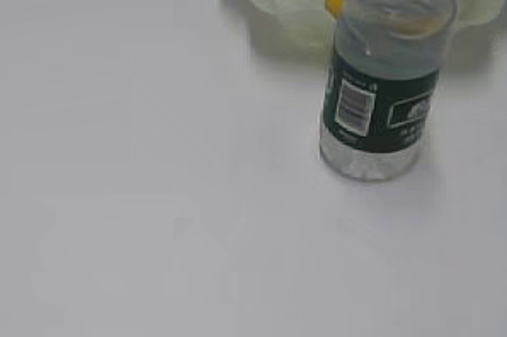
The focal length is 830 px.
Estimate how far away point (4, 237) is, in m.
0.445
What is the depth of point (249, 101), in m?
0.525
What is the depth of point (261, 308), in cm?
41.9
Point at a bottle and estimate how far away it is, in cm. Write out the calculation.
Position in the image: (400, 7)
Edge pixels: (343, 4), (450, 33)
Size in pixels = √((450 - 343)² + (33 - 4)²) = 111 px
Real size ≈ 5.5 cm
Depth = focal length · real size / size in pixels = 830 · 5.5 / 111 = 41.1 cm
